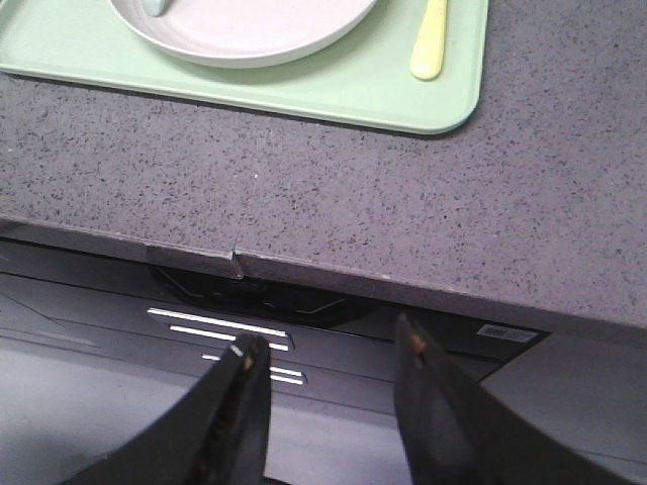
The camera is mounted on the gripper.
**If the image were flipped top to bottom before planning, on which side, right or left, would the plate at (209, 32) appear?**
Left

**With x growing to the right, is centre_x minus the plate at (209, 32)'s x greater than zero?**
Yes

